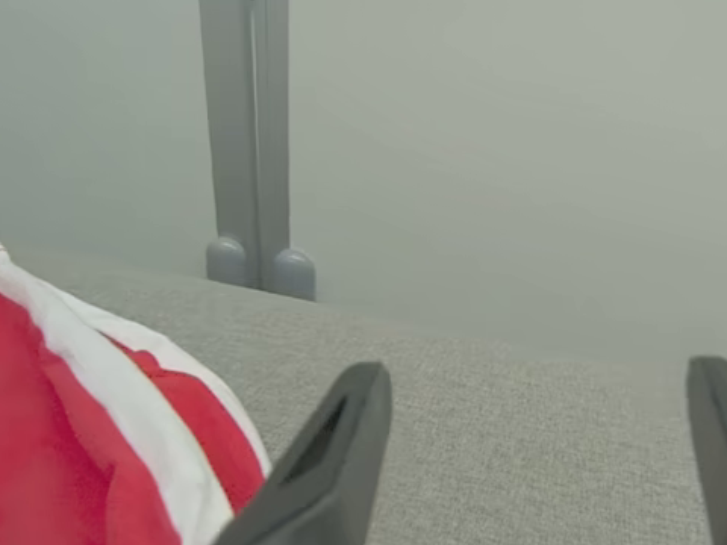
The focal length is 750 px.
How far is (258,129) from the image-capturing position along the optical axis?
694 mm

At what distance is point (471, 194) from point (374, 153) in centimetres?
9.1

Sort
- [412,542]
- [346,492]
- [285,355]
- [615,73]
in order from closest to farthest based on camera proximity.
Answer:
1. [346,492]
2. [412,542]
3. [285,355]
4. [615,73]

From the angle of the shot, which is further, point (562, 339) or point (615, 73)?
point (562, 339)

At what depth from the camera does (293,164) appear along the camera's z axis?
0.699 meters

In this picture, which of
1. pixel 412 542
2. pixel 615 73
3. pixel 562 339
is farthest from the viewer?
pixel 562 339

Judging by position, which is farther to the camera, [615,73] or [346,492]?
[615,73]

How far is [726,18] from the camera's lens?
0.522 metres

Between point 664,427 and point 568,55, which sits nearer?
point 664,427

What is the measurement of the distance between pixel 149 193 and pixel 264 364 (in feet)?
1.441

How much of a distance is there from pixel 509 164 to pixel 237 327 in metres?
0.319

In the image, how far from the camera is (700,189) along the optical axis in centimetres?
57.9

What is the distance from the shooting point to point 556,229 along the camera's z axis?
639mm

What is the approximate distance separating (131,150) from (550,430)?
54.1 cm

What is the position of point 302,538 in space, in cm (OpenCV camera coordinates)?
(-0.6, 2.9, 8.2)

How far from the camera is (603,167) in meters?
0.601

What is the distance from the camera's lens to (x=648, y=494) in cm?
28.9

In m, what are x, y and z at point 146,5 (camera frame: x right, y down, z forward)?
(-0.174, -0.219, 0.675)

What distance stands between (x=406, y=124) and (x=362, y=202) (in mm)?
85

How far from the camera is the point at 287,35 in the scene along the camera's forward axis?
64.7 centimetres

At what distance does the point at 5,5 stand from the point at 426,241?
411mm

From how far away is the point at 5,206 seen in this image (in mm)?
820

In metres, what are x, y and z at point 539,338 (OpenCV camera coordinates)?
(0.166, 0.062, 0.691)
